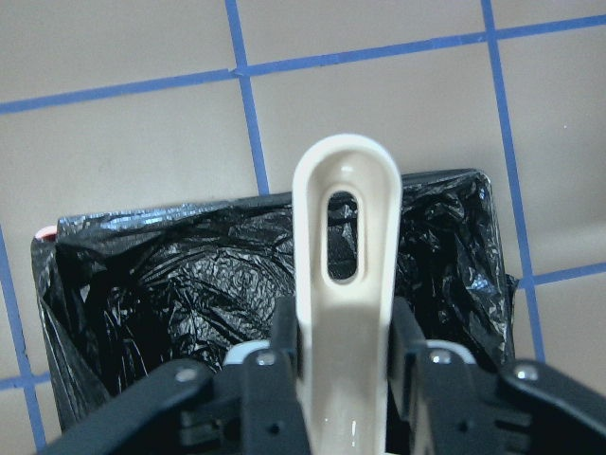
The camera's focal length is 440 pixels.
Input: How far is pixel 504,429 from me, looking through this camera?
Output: 105 millimeters.
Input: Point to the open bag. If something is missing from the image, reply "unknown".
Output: 188,294
